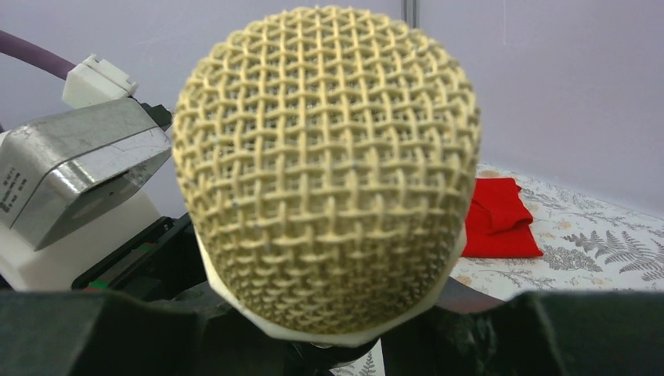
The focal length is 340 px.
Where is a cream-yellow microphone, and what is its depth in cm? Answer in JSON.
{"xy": [328, 129], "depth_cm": 5.7}
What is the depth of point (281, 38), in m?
0.068
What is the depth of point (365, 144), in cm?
5.6
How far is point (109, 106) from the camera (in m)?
0.103
